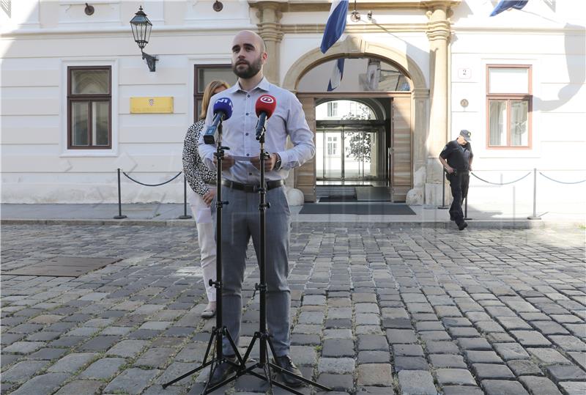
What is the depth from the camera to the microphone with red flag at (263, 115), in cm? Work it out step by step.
Opposite edges: (271, 95), (256, 139)
Real size parallel to the image plane ~ 23.6 cm
Size in the image = sqrt((271 - 256)**2 + (139 - 95)**2) = 46 px
Focal length ~ 590 px
Depth = focal length * real size / size in the image = 590 * 23.6 / 46 = 302.7 cm
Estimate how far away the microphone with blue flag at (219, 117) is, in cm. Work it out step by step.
Opposite edges: (226, 97), (211, 144)
Real size parallel to the image plane ~ 26.1 cm
Size in the image = sqrt((226 - 211)**2 + (144 - 97)**2) = 49 px
Depth = focal length * real size / size in the image = 590 * 26.1 / 49 = 314.3 cm
